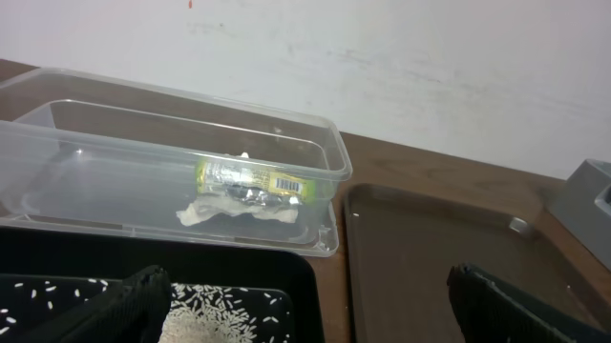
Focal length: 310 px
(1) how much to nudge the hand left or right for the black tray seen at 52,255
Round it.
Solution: 20cm to the left
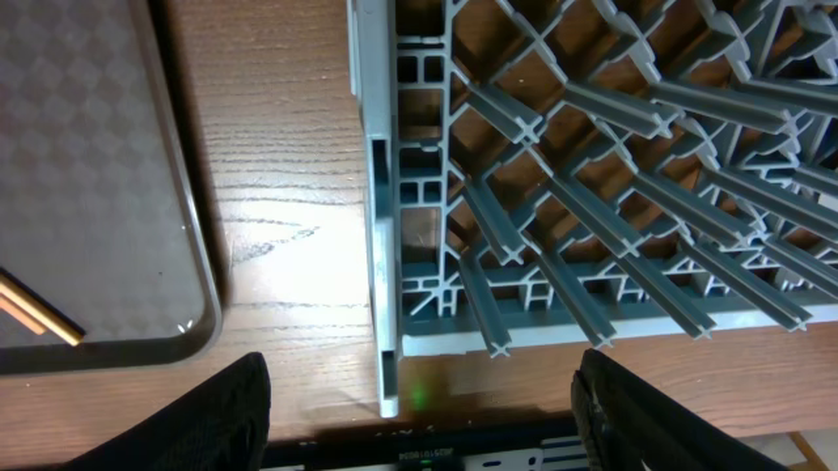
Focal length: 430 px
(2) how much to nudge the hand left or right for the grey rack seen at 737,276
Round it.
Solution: 19cm to the right
